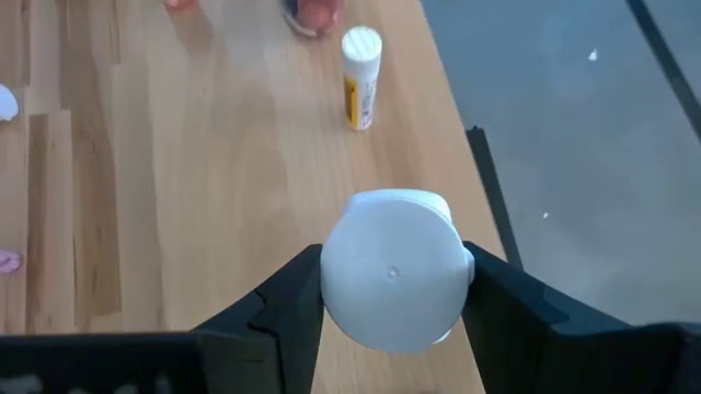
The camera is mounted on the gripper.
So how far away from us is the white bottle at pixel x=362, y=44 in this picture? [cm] 15.5
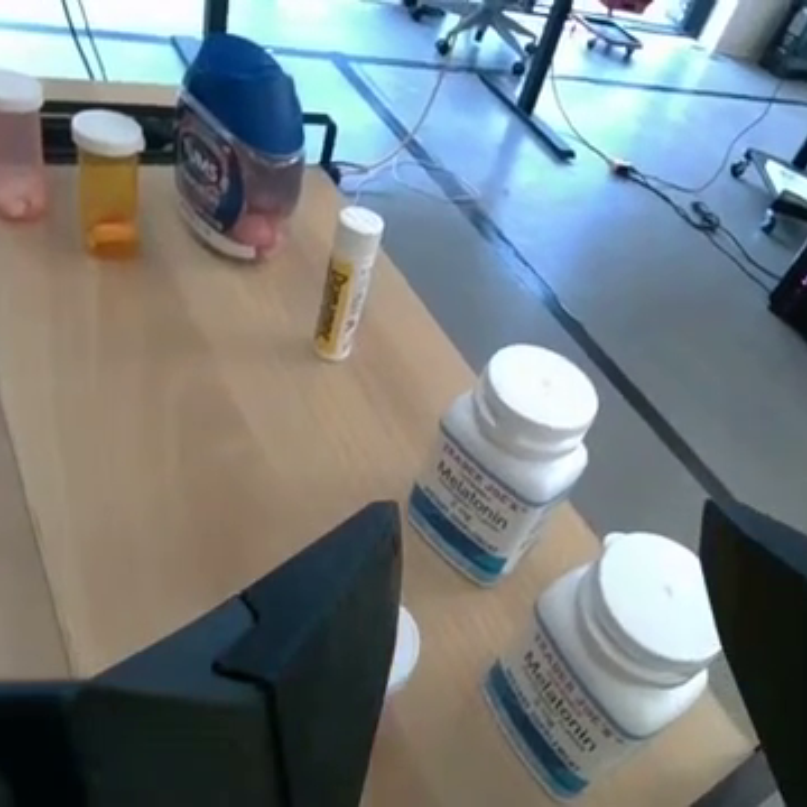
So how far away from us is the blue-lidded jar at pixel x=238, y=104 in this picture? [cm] 30.8
